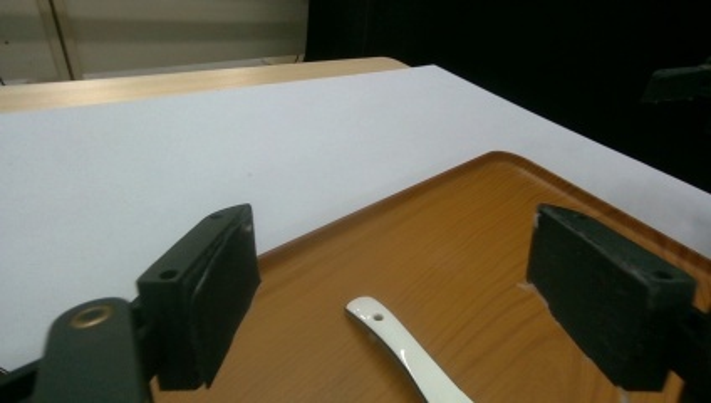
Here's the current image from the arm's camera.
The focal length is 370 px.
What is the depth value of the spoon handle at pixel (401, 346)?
Roughly 0.171 meters
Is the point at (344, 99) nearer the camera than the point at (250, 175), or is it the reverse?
The point at (250, 175)
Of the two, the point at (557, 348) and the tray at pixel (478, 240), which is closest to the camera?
The point at (557, 348)
